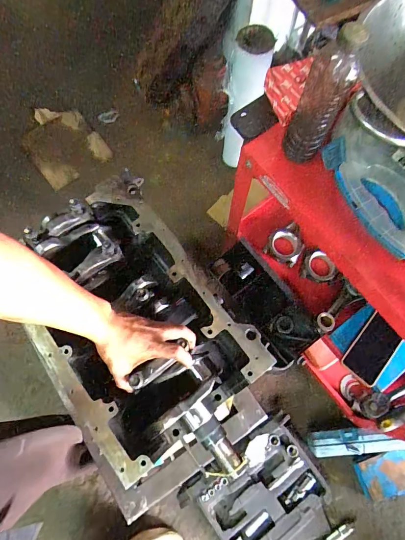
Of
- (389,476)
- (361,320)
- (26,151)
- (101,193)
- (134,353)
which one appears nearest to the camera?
(134,353)

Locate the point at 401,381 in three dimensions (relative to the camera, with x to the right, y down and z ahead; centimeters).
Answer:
(43.9, 24.7, 77.4)

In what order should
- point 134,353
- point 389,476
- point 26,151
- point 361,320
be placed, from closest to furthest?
point 134,353 → point 361,320 → point 389,476 → point 26,151

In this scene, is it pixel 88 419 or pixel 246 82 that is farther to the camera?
pixel 246 82

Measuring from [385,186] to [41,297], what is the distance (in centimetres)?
50.5

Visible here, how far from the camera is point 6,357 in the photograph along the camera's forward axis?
1.265 m

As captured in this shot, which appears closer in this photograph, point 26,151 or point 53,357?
point 53,357

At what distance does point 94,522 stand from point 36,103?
4.960ft

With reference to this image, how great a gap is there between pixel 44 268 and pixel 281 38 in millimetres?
1375

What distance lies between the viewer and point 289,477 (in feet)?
3.338

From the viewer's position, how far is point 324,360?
105.6 centimetres

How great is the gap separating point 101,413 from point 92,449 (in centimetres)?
37.3

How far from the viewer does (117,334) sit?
1.610 ft

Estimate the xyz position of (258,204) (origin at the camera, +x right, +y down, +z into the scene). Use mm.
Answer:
(145, -169, 903)

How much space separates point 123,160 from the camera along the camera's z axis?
147.2cm

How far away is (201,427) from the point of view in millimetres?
564

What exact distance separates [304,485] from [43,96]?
5.399 feet

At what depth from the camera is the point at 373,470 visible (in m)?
1.029

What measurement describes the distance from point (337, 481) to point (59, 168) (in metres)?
1.489

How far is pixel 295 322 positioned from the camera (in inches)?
33.33

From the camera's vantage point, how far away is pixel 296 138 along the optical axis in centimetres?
53.6

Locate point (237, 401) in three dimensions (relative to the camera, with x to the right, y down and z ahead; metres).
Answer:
(0.084, 0.313, 0.836)
